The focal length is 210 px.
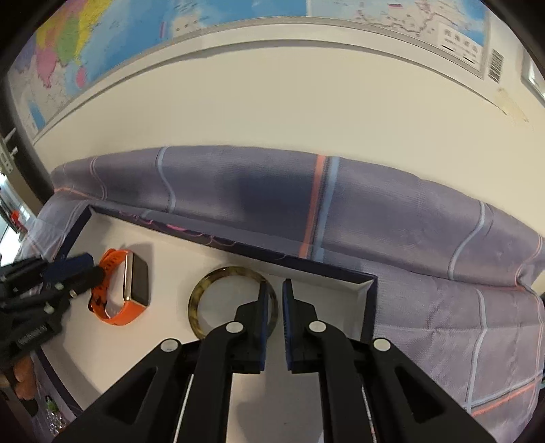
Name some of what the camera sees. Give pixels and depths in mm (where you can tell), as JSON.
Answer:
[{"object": "bangle", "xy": [218, 300]}, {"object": "watch", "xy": [124, 288], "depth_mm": 119}, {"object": "rolled quilt", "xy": [306, 218], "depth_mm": 189}, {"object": "tray", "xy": [369, 306], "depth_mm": 106}, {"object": "map", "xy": [238, 13]}]

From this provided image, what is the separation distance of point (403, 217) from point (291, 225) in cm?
10.4

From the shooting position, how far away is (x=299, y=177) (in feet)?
0.534

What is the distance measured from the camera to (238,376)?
0.109 m

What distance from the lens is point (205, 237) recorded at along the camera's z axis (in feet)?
0.449

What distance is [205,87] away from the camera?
0.442 feet

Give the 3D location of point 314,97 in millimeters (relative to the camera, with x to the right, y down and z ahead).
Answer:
(29, -101, 125)

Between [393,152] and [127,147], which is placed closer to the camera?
[393,152]

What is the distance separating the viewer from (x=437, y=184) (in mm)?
137

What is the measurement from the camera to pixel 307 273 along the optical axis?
128 mm

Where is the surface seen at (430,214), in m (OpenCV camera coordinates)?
(0.136, -0.019, 0.143)

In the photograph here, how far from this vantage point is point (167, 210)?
0.233 m

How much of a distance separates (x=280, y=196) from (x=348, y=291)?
0.318 feet

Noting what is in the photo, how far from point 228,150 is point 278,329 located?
0.153 metres

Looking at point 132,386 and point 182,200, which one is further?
point 182,200

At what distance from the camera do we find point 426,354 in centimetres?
10.0

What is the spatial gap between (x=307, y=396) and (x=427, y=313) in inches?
4.08

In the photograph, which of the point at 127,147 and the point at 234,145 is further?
the point at 127,147
